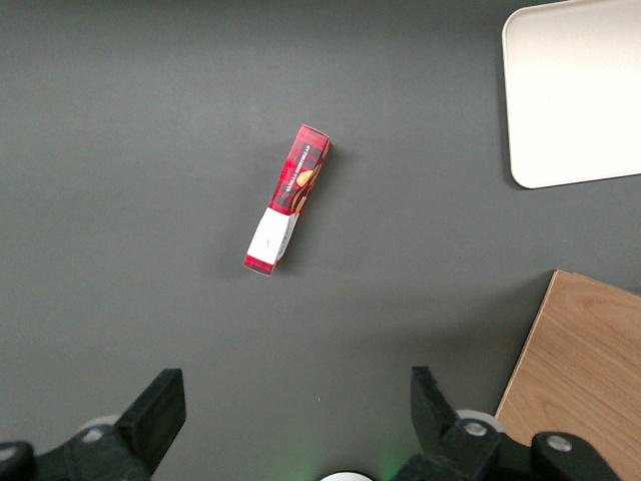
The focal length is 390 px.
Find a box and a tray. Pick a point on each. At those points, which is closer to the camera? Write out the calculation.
Box: pixel (288, 196), depth ≈ 52.4 cm
Tray: pixel (577, 99), depth ≈ 59.2 cm
Comparison: 52.4 < 59.2
Closer to the camera: box
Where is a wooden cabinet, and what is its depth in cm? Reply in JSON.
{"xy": [586, 371], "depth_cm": 50.8}
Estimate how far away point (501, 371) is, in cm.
66.4
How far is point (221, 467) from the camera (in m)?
0.710
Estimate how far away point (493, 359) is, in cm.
66.2
